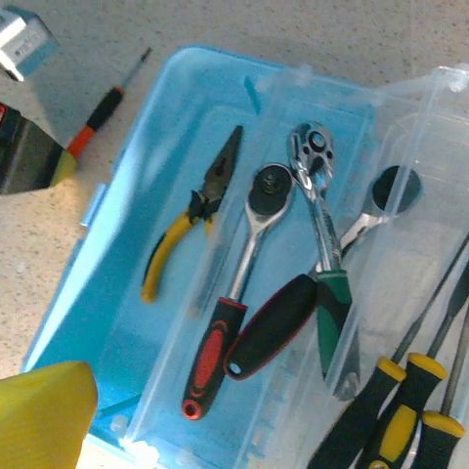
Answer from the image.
Which of the screwdriver at [388, 445] or the green handle at [333, 290] would a wiper moving upward from the image's bottom border reach sooner?
the screwdriver
Would pushing the red-and-black handle at [205, 378] away from the black handle at [283, 315] send it rightward in this image?
no
If this photo were turned upside down, which would then appear lower in it: the screwdriver at [388, 445] or the black handle at [283, 315]?
the black handle
Moving sideways, through which edge could the green handle at [333, 290] leave the frame after the shorter trip: right or left?
right
If this image were projected onto a thin screen and watched from behind the screen, would the screwdriver at [388, 445] appear to the left or right of the black handle at [283, 315]?
left
Because of the green handle at [333, 290], which side of the frame is the risky lane, left or right?
right
